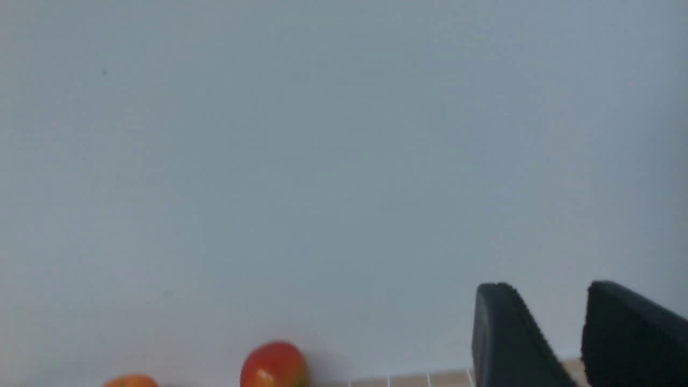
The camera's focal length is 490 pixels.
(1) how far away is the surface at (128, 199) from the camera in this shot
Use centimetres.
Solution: Depth: 57.1 centimetres.
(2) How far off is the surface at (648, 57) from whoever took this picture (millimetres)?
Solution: The camera is 495 millimetres from the surface at (648, 57).
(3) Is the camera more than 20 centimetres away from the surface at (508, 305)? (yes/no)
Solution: no
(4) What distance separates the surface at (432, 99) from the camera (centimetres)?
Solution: Maybe 52.0 centimetres.
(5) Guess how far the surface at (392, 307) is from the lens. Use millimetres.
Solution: 586 millimetres from the camera.
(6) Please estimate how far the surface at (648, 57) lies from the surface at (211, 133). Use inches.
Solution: Best guess: 18.3 inches.
